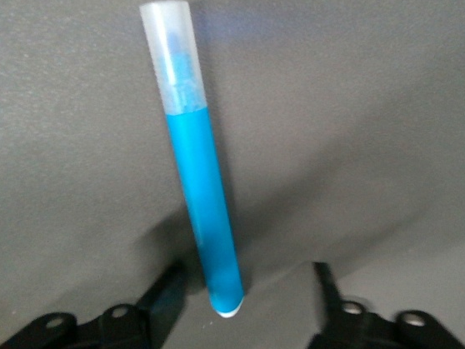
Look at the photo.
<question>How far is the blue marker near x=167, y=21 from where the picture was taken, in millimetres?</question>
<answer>99 millimetres from the camera.</answer>
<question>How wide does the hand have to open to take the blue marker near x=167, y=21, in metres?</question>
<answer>0.015 metres, roughly.</answer>
